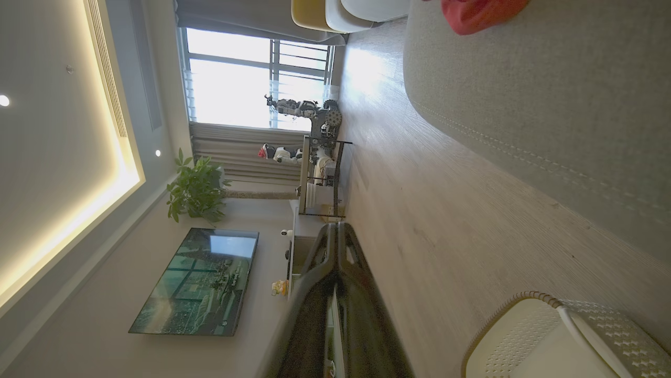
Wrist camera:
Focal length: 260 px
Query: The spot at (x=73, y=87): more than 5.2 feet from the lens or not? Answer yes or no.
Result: Yes
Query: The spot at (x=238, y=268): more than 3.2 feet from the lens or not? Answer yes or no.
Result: Yes
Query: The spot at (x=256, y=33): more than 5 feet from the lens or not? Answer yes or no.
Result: Yes
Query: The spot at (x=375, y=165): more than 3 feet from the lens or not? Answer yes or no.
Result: Yes
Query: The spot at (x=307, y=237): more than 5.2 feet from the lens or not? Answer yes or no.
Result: Yes
